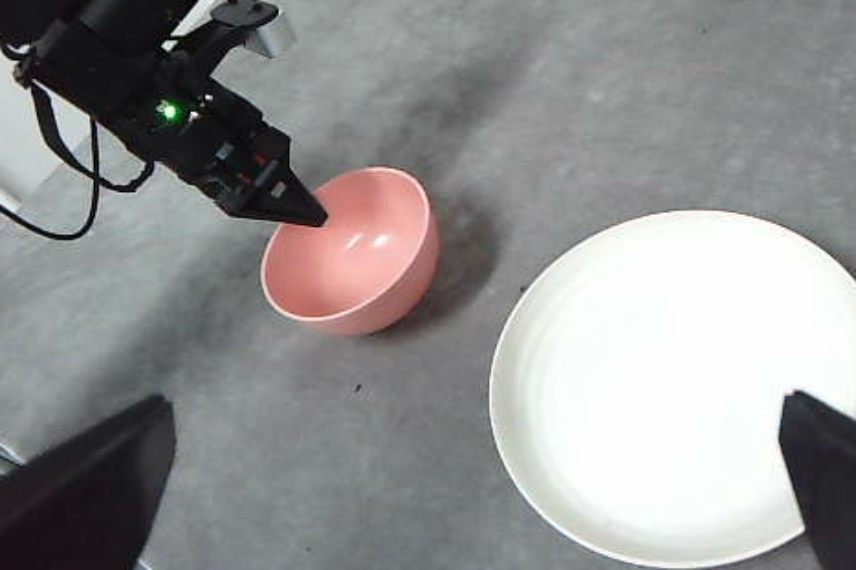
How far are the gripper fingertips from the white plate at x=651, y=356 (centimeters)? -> 35.0 cm away.
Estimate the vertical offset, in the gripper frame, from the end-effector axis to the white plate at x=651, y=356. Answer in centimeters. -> Go 16.3 cm down.
